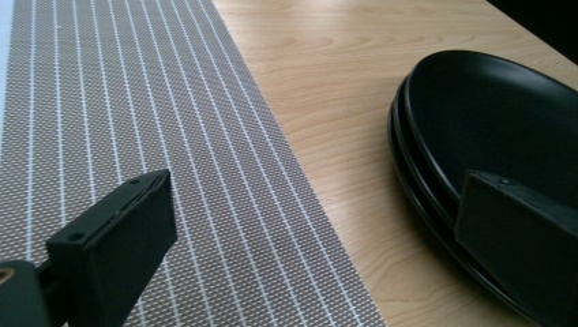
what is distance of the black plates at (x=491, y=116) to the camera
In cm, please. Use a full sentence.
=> The distance between the lens and the black plates at (x=491, y=116) is 23 cm.
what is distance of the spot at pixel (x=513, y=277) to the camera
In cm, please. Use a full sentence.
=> The distance between the lens and the spot at pixel (x=513, y=277) is 7 cm.
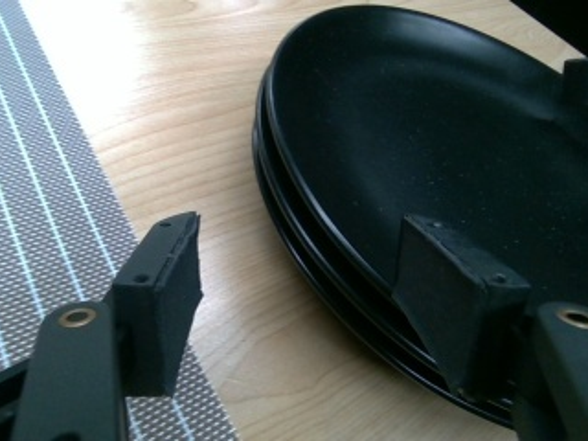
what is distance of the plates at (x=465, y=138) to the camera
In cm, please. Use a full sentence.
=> The distance between the lens and the plates at (x=465, y=138) is 22 cm.
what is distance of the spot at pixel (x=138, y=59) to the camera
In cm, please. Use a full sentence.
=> The distance between the lens and the spot at pixel (x=138, y=59) is 21 cm.
